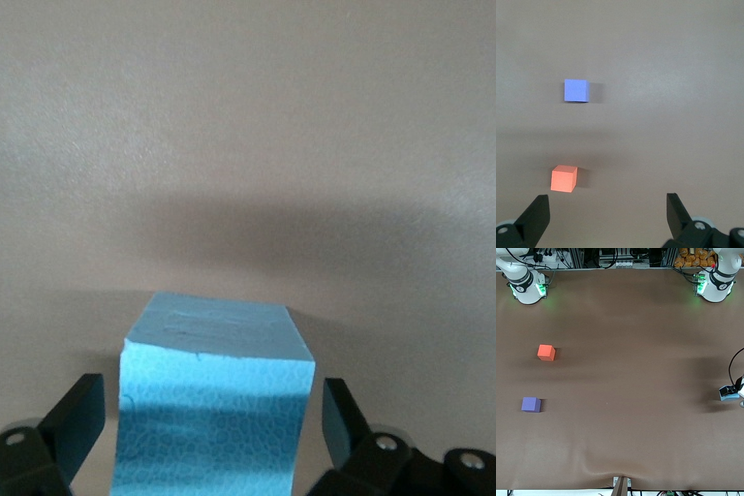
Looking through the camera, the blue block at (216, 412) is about 11.6 cm away.
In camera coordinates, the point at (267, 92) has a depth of 16.3 cm.
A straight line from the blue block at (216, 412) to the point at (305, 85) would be 12.8 cm long.
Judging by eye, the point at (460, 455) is 10.2 cm from the camera.
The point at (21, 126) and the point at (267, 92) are 9.9 cm apart.
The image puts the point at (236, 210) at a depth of 16.8 cm.
